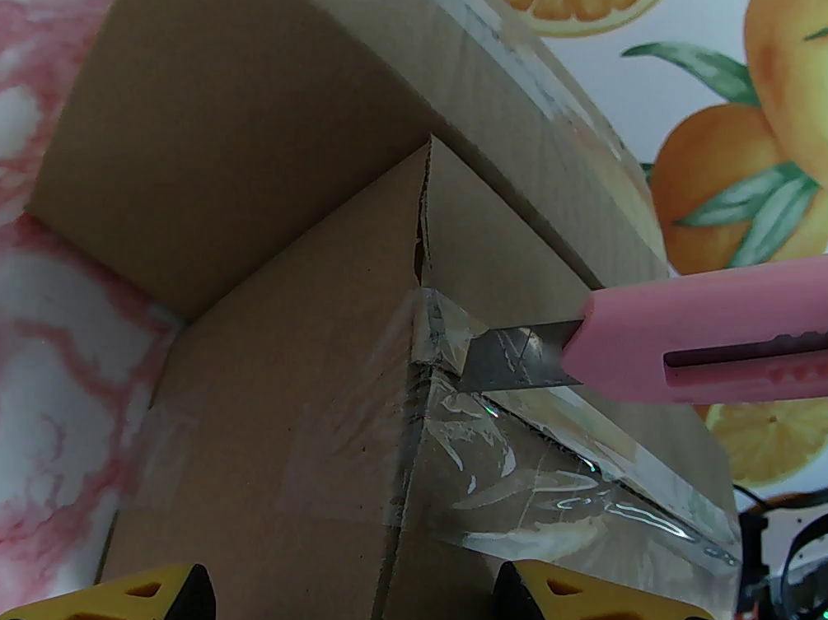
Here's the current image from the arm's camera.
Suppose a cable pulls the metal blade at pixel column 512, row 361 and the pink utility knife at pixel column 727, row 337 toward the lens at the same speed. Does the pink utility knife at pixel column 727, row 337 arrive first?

Yes.

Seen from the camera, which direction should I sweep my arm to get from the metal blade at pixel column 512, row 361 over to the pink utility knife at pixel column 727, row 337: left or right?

Right.

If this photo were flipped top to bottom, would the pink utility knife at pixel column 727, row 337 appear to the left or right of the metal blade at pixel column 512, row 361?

Right.

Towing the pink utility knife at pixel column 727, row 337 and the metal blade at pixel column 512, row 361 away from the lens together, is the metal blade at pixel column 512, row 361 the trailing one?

No.

